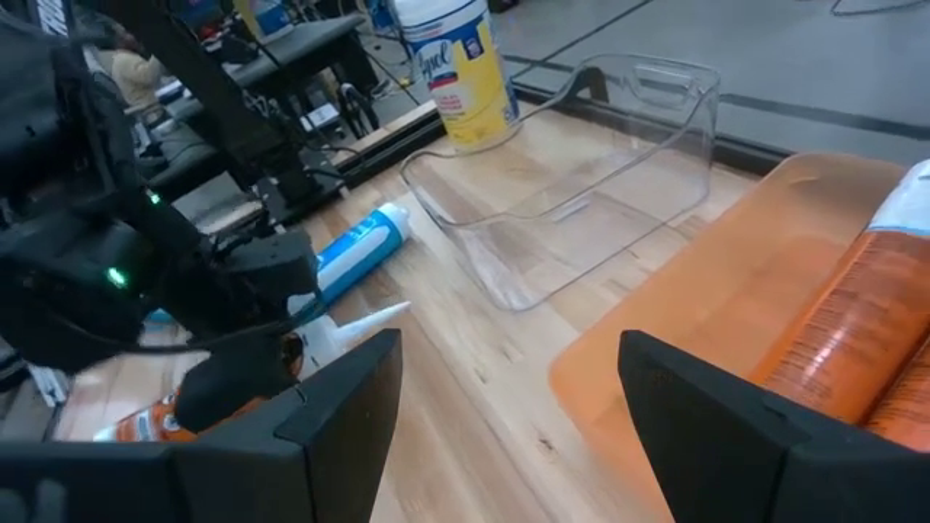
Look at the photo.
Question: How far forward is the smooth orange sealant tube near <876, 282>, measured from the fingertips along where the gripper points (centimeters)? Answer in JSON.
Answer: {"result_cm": 5.4}

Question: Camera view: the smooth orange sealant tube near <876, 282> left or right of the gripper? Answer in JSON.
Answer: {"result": "right"}

